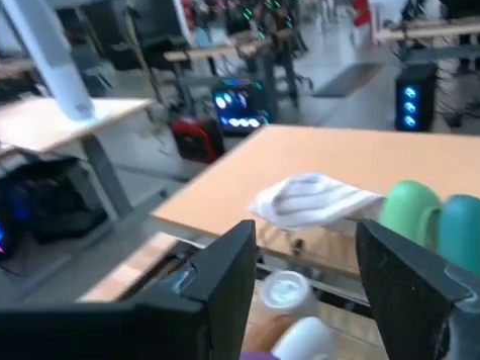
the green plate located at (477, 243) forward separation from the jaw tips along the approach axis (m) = 0.270
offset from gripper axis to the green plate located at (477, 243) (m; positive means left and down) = -0.240, 0.171
